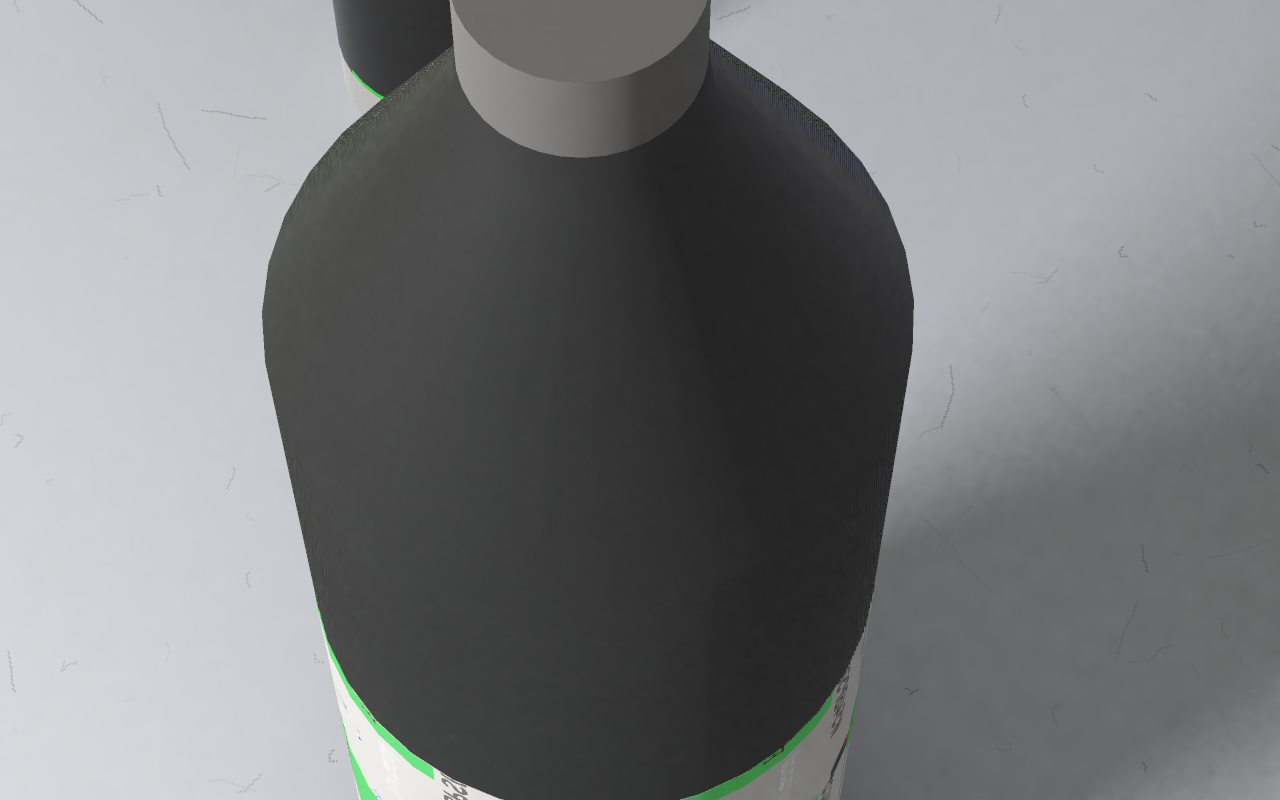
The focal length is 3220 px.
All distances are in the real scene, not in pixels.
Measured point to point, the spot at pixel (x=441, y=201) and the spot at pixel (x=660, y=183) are 2.8 cm apart.
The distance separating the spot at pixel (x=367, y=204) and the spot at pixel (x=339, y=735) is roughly 26.6 cm.
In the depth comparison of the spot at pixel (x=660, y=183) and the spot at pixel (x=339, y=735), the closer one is the spot at pixel (x=660, y=183).
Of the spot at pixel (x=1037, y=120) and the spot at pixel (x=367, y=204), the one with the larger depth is the spot at pixel (x=1037, y=120).
